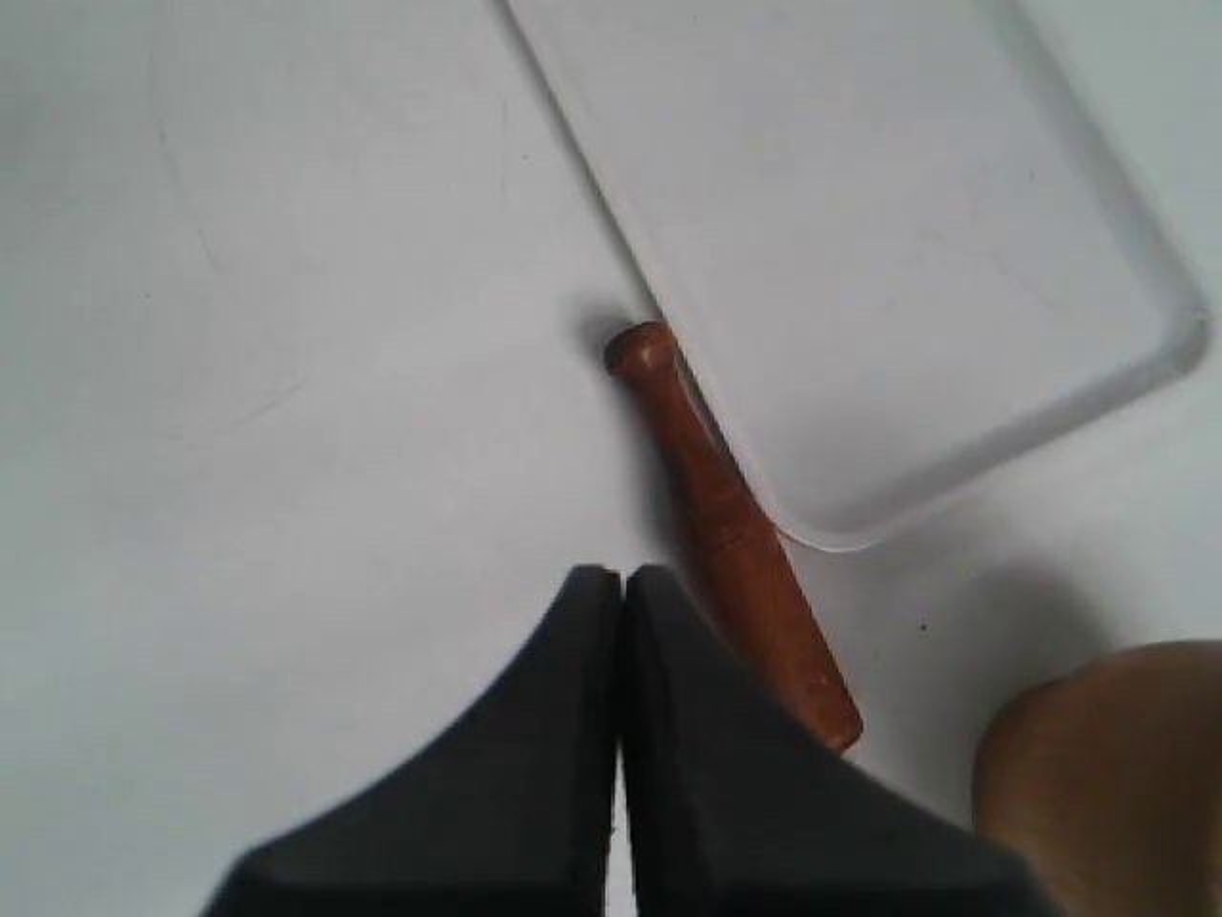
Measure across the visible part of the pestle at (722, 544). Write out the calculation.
Physical size: about 3.0 cm
Endpoints: (686, 561), (771, 523)
Size in the image = sqrt((771 - 686)^2 + (561 - 523)^2) = 93 px
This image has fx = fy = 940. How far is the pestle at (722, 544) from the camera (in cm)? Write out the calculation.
Distance from the camera = focal length * physical size / size in the image = 940 * 3.0 / 93 = 30.3 cm
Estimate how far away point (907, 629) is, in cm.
32.8
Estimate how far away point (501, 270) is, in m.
0.33
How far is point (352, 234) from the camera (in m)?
0.33
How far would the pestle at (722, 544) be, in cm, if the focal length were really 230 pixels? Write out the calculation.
Distance from the camera = focal length * physical size / size in the image = 230 * 3.0 / 93 = 7.4 cm
